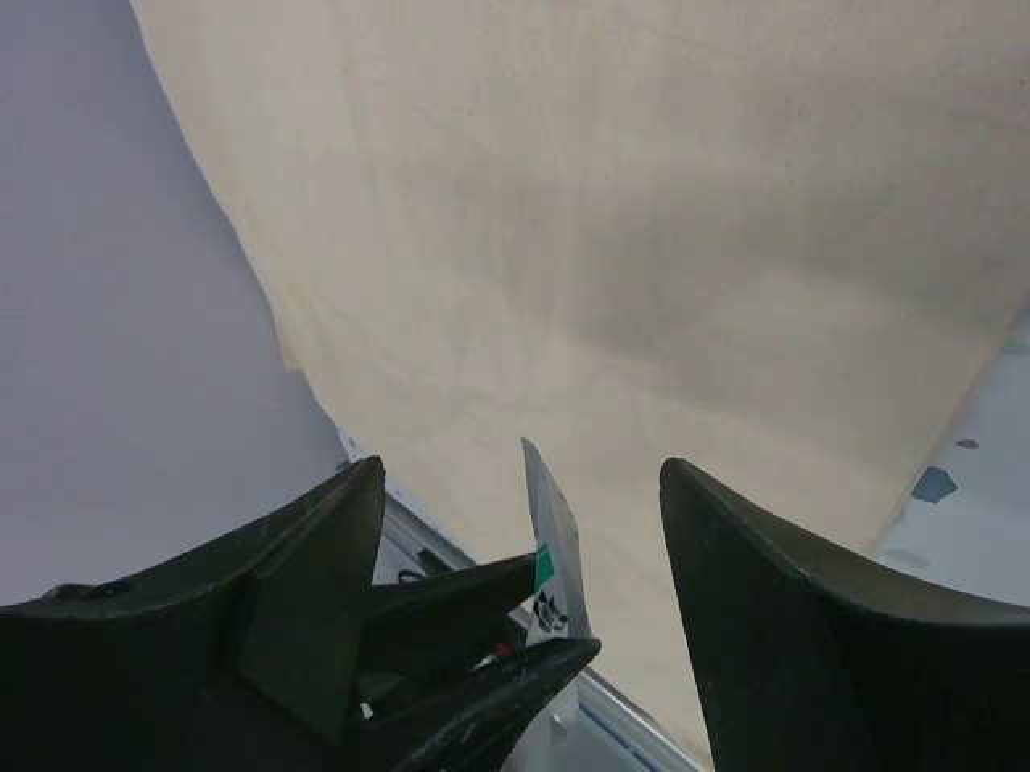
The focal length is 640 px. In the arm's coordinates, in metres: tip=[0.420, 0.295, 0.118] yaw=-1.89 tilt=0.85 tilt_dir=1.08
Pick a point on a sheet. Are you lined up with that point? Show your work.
Sheet: at (628, 234)
Where the gripper would land, going straight down: (761, 310)
Error right in the image ≈ -0.055 m
Error up in the image ≈ 0.005 m
Image right, in the arm's axes = (cos(yaw), sin(yaw)) = (cos(-1.89), sin(-1.89)) = (-0.314, -0.949)
Image up, in the arm's axes = (-sin(yaw), cos(yaw)) = (0.949, -0.314)
Move = error right × image right + error up × image up = -0.055 × (-0.314, -0.949) + 0.005 × (0.949, -0.314) = (0.022, 0.051) m
Target = tip + move = (0.420, 0.295) + (0.022, 0.051) = (0.442, 0.346) m
Length of the move = √(0.022² + 0.051²) = 0.056 m
Lined up (within 0.02 m)? 0.056 ≥ 0.02, so no
